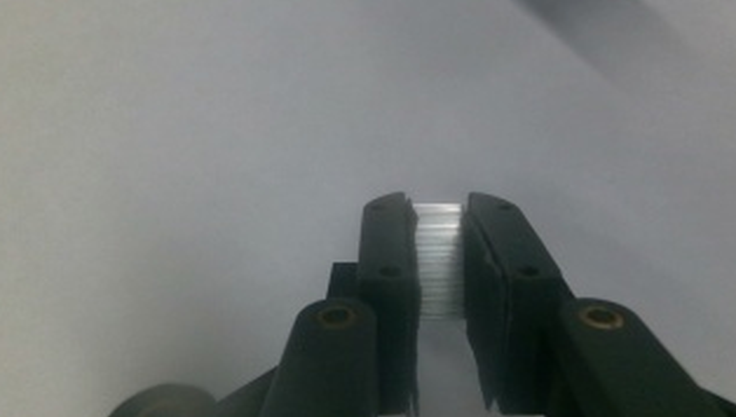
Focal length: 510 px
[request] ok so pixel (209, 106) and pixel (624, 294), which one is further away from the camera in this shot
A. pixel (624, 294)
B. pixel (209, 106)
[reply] B
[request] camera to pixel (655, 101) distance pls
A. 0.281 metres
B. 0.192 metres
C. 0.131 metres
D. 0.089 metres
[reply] C
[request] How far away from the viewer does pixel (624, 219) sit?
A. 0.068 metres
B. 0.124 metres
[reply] B
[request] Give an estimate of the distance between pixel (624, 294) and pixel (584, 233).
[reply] 0.017 metres
